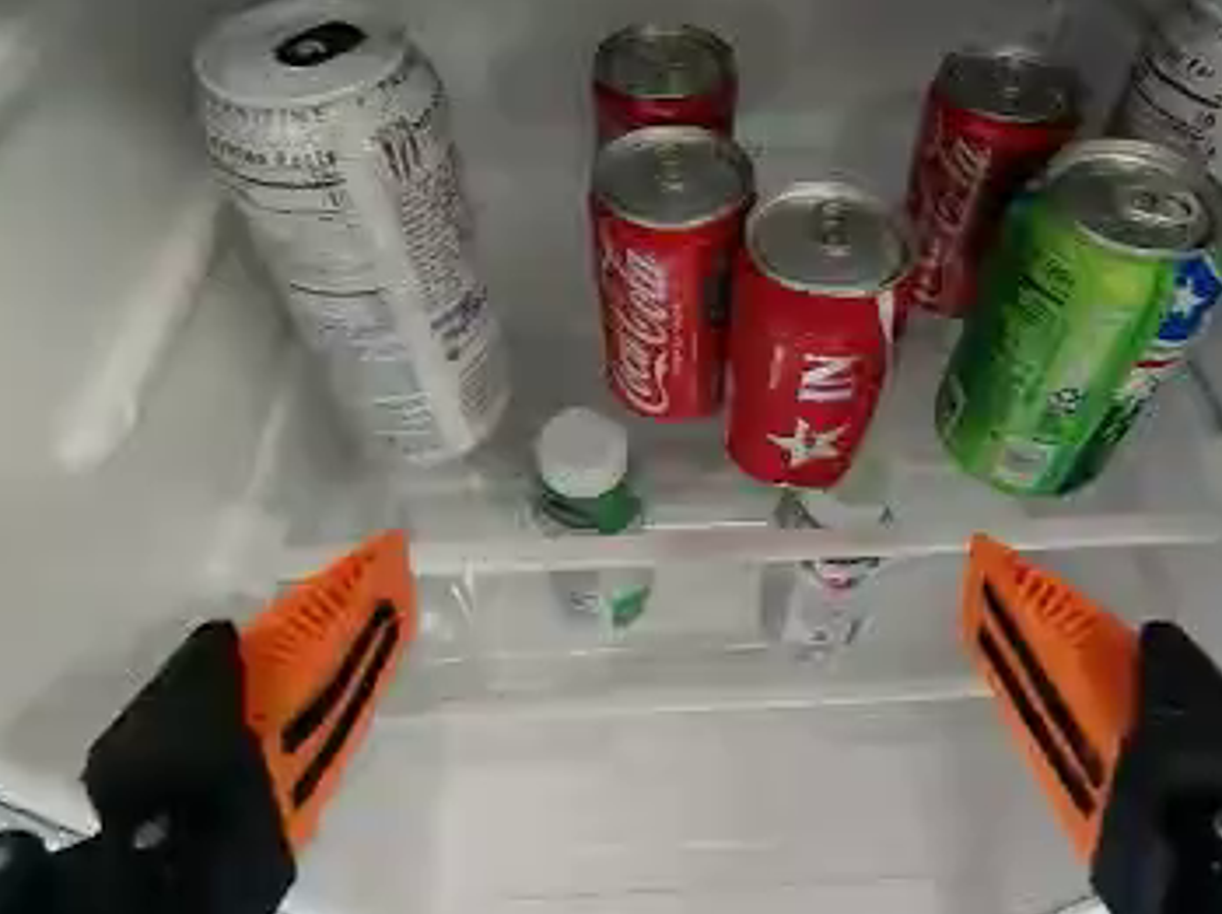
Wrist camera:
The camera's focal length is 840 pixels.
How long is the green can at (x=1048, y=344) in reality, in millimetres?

125

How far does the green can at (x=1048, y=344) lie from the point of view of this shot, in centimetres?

25.8

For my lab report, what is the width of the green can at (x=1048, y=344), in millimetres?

56

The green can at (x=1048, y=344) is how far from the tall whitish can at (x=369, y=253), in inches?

8.1

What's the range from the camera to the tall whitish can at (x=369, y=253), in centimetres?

24.0

